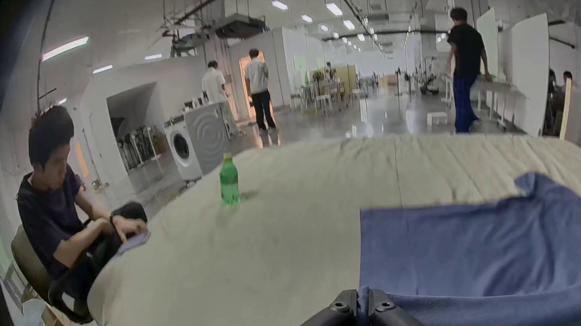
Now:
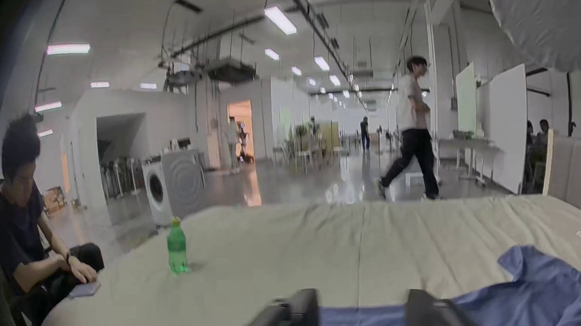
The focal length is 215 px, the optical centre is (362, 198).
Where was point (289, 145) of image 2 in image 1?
[306, 91]
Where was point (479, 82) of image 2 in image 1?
[501, 27]
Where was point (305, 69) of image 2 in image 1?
[316, 16]
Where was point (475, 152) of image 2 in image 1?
[496, 96]
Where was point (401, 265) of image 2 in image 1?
[434, 180]
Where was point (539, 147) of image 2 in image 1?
[560, 97]
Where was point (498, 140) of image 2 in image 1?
[519, 85]
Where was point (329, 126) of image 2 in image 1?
[346, 70]
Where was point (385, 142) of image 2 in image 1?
[403, 83]
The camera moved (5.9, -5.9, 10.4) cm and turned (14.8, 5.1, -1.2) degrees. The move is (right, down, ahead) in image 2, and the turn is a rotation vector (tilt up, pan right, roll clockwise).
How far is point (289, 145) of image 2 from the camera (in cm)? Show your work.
Match in image 1: (306, 91)
Lens distortion: too large to triangulate
Depth by eye ≈ 622.8 cm
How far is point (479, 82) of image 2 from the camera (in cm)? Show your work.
Match in image 1: (501, 27)
Lens distortion: too large to triangulate
Depth by eye ≈ 361.3 cm
